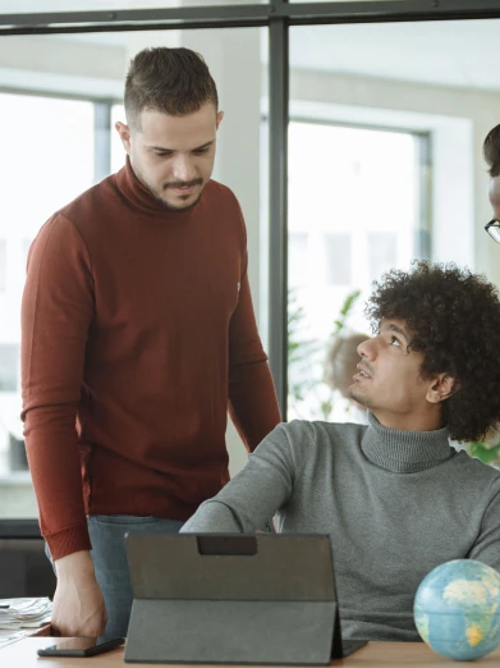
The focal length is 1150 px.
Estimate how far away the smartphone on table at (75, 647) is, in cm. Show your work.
Endpoints: (43, 647), (119, 647)
Actual span ~ 11.5 cm
Span in pixels = 119 - 43 = 76 px
Depth = focal length * actual span / span in pixels = 1150 * 11.5 / 76 = 174.0 cm
